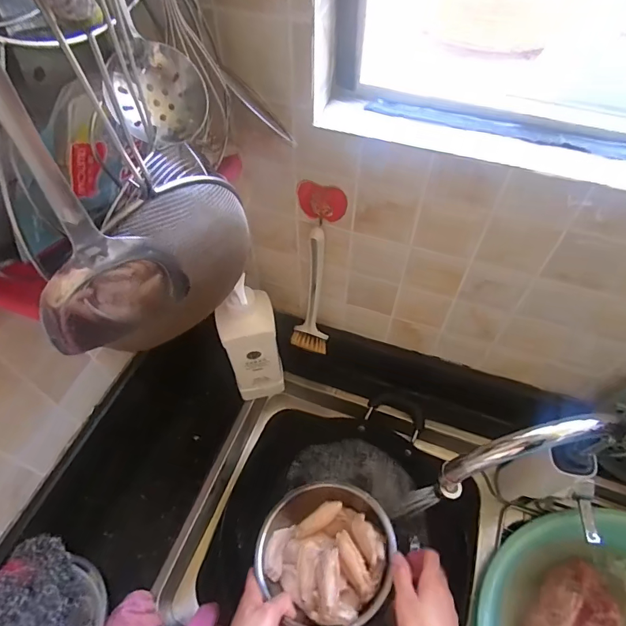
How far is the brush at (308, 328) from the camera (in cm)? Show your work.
Opposite edges: (321, 223), (305, 350)
Physical size across the view: about 18.3 cm
Size in pixels = sqrt((321 - 305)^2 + (350 - 223)^2) = 128 px
Focal length: about 420 px
Distance = focal length * physical size / size in pixels = 420 * 18.3 / 128 = 60.0 cm
